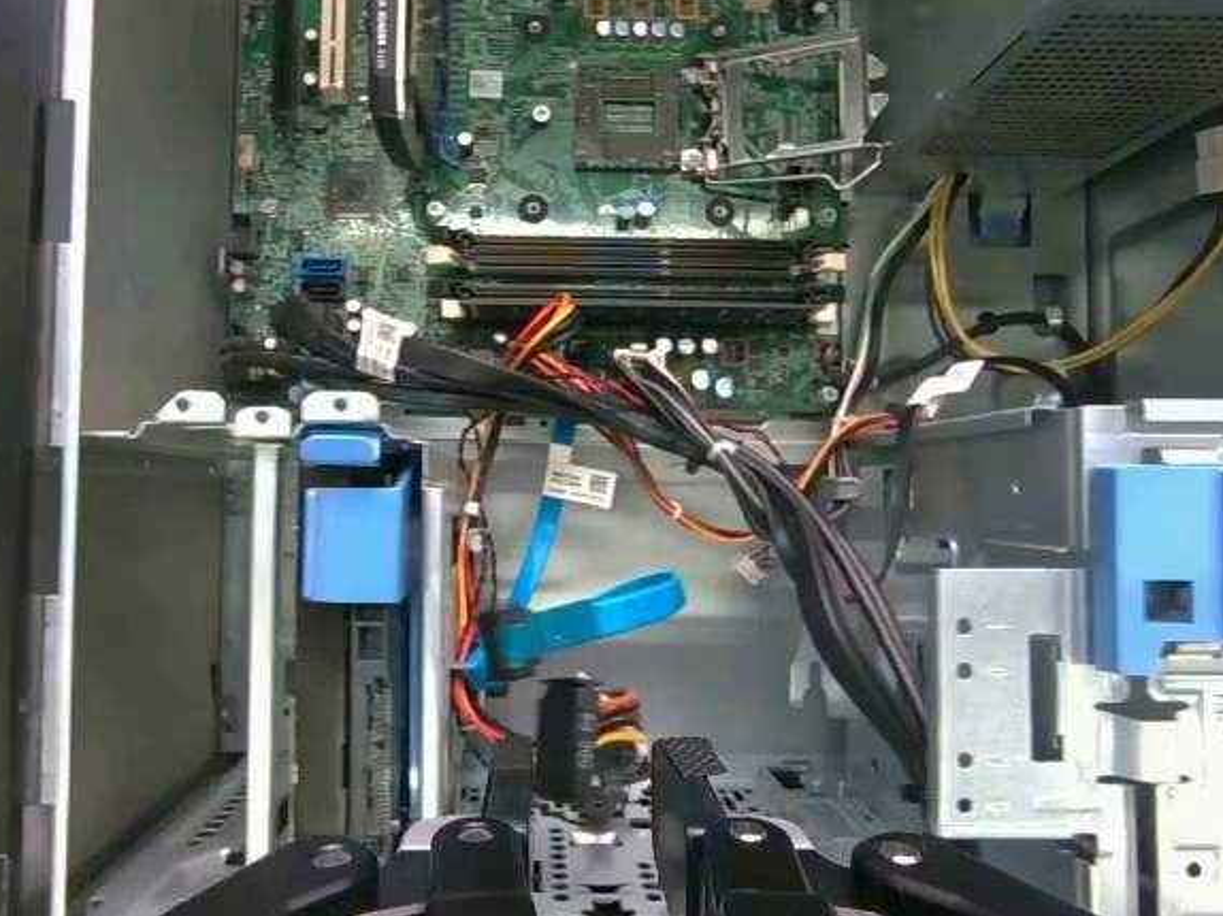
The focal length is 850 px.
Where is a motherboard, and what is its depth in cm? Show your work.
Location: (484, 113)
Edge pixels: (237, 174), (836, 174)
Apparent size = 836 - 237 = 599 px
True size ≈ 23.4 cm
Distance = focal length × true size / apparent size = 850 × 23.4 / 599 = 33.2 cm
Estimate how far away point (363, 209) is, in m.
0.335
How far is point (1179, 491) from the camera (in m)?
0.181
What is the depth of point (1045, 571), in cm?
18.9
